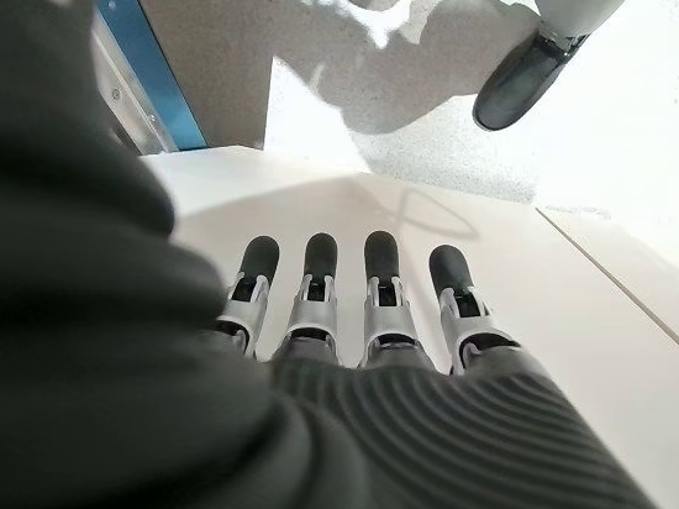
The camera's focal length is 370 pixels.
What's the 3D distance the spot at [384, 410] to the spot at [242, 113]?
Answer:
23.8 in
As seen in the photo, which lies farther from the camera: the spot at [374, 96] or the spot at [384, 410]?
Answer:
the spot at [374, 96]
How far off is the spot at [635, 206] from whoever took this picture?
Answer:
19.6 in
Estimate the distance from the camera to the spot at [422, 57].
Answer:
19.4 in
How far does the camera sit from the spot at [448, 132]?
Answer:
20.6 in
